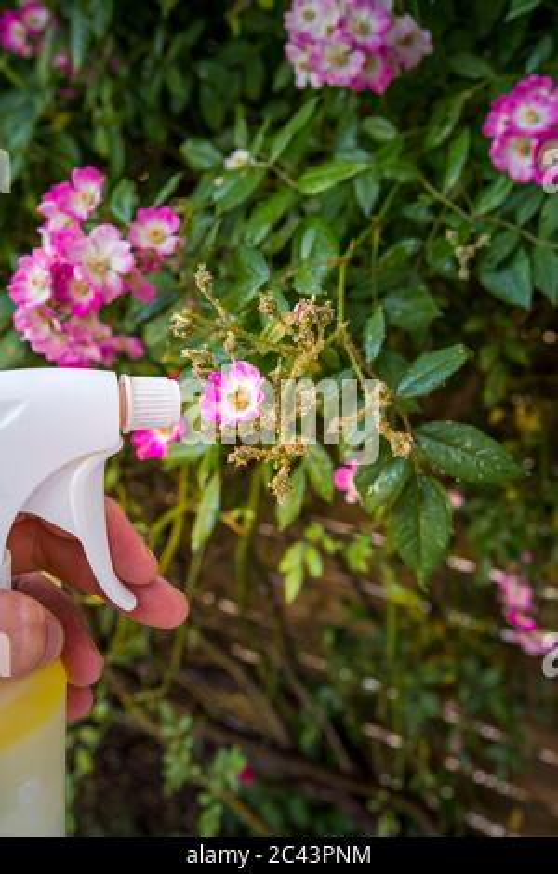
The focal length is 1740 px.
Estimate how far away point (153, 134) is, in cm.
119.6
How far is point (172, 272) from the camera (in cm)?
100.1
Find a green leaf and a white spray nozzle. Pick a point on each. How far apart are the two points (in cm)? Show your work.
Green leaf: pixel (465, 452), depth ≈ 85.5 cm
White spray nozzle: pixel (149, 402), depth ≈ 76.3 cm
Gap in the image plane ≈ 15.0 cm
Depth gap = 85.5 − 76.3 = 9.2 cm
Distance = √(gap in the image plane² + depth gap²) = √(15.0² + 9.2²) = 17.6 cm
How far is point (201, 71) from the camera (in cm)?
117.5
